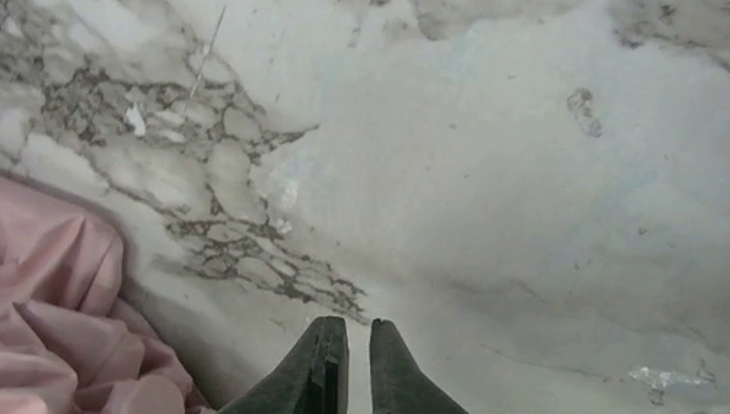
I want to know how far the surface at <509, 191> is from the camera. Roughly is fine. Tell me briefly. About 16 cm from the camera.
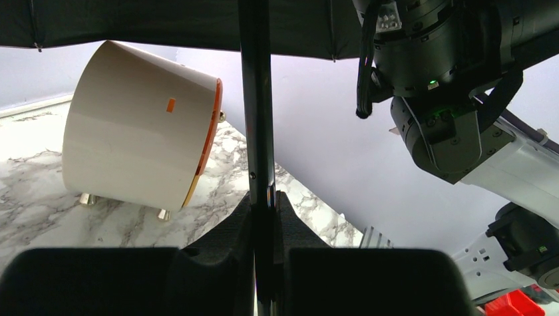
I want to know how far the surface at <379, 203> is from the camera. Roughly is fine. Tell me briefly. About 77 cm from the camera.
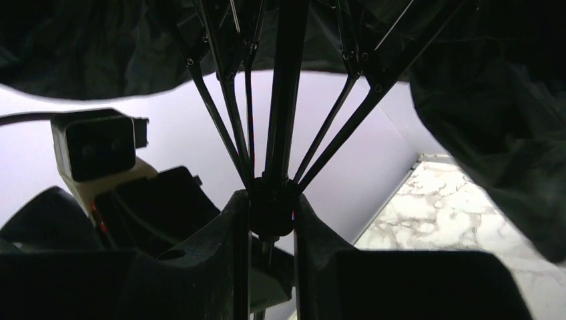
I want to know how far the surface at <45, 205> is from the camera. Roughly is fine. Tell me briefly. About 22 cm from the camera.
